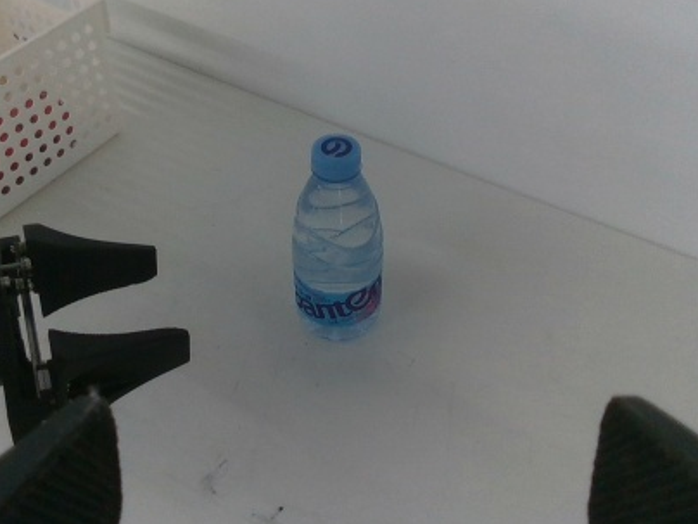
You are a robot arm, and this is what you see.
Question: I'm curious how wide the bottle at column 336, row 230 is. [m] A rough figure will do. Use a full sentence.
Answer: Width-wise, the bottle at column 336, row 230 comes in at 0.06 metres.

